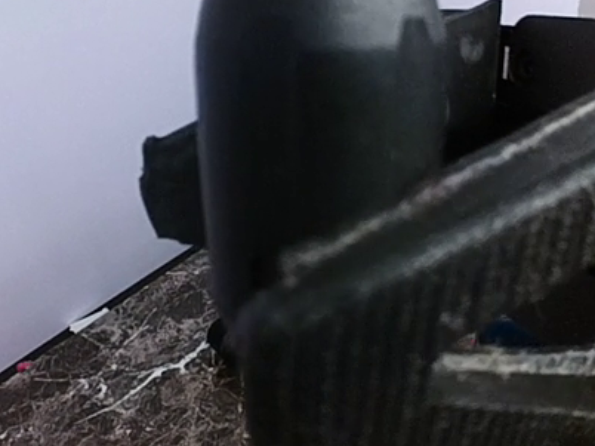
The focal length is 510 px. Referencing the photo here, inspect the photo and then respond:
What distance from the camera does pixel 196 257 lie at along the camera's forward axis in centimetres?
78.7

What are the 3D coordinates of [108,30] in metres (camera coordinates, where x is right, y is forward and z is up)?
(-0.233, 0.563, 0.232)

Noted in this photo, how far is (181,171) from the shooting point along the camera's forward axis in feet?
0.260

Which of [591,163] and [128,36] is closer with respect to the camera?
[591,163]

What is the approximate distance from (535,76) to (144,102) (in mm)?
631

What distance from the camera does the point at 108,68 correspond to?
58.5cm

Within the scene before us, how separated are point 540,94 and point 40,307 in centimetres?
63.6

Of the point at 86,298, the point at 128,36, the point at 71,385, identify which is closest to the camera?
the point at 71,385

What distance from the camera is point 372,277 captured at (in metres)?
0.036

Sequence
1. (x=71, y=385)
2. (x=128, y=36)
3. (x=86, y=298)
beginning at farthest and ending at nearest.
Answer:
(x=86, y=298) → (x=128, y=36) → (x=71, y=385)

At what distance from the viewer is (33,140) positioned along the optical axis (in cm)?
51.8

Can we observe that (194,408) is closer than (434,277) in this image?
No

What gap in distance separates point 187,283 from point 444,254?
71.3cm

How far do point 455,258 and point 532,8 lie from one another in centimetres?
64.5

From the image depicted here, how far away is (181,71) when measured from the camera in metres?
0.701

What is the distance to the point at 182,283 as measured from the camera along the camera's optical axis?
72.2cm

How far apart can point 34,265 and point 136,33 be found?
1.050 feet

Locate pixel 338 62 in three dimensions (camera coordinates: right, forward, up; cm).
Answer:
(0.4, 4.5, 1.5)

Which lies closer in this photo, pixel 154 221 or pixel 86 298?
pixel 154 221

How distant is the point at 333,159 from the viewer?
0.157 ft

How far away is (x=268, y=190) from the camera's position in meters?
0.049

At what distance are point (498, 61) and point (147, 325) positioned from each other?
60.5cm

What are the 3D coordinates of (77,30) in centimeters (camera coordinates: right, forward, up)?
(-25.6, 52.2, 21.9)
